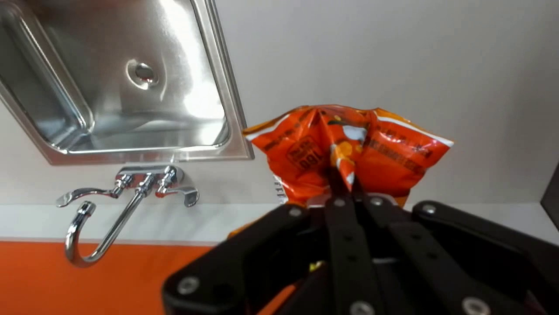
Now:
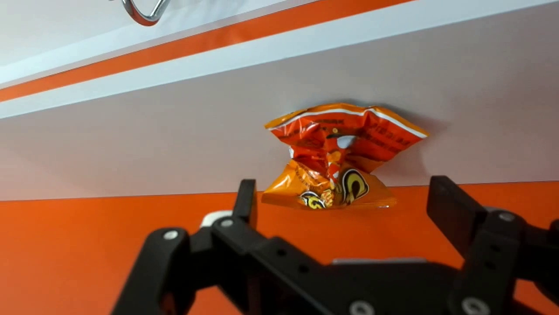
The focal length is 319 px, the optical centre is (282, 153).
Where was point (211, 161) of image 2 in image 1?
out of view
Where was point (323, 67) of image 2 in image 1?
out of view
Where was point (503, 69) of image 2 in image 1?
out of view
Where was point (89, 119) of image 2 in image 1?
out of view
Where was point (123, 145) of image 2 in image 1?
out of view
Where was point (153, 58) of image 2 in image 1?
hidden
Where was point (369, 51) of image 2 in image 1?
out of view
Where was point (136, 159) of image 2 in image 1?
out of view
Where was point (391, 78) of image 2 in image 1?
out of view
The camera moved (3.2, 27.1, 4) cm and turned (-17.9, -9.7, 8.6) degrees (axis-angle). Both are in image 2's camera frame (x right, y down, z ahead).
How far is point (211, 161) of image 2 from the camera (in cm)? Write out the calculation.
In image 1: out of view, so can't triangulate
Depth by eye: about 34.7 cm
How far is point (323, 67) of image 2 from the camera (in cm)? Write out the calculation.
In image 1: out of view, so can't triangulate
Depth by eye: about 20.7 cm
